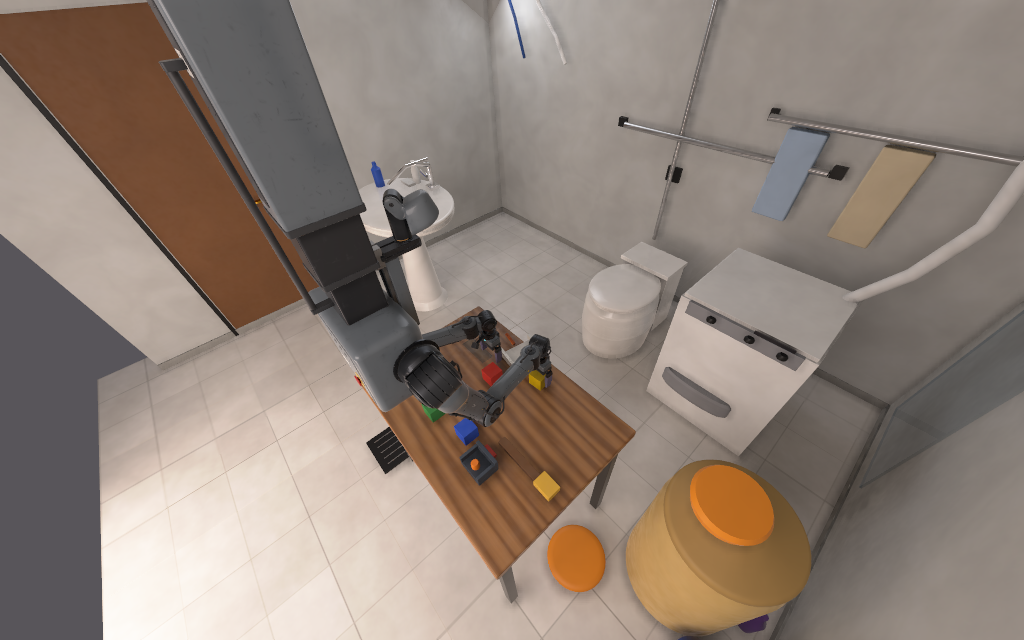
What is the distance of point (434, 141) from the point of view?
329.7cm

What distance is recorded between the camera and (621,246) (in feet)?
10.456

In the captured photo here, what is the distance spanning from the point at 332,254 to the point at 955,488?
1.946 metres

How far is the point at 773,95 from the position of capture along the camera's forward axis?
74.72 inches

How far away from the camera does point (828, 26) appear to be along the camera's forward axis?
5.361 ft

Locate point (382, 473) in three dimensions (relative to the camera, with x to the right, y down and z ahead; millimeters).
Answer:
(-764, 905, 2117)

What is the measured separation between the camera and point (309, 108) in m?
0.575

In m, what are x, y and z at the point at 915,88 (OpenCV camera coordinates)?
(1.725, -0.990, 1.535)

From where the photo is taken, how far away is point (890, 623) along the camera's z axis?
3.282 feet

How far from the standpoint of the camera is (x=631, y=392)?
2425 mm

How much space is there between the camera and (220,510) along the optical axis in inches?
79.29

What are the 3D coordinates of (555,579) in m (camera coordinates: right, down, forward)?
(0.207, 1.237, 1.712)

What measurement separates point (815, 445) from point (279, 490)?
10.288ft

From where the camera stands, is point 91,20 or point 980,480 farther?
point 91,20

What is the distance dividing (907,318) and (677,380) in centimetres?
123.0

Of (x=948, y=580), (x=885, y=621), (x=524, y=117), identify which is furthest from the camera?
(x=524, y=117)

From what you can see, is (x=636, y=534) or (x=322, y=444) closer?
(x=636, y=534)

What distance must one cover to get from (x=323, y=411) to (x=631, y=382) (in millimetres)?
2117

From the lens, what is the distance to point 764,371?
5.538ft

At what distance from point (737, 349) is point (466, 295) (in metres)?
2.148

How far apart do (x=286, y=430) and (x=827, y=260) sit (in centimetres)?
348.3

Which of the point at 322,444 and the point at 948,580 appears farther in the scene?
the point at 322,444

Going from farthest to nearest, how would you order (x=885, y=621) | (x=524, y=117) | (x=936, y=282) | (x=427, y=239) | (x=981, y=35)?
(x=427, y=239), (x=524, y=117), (x=936, y=282), (x=981, y=35), (x=885, y=621)
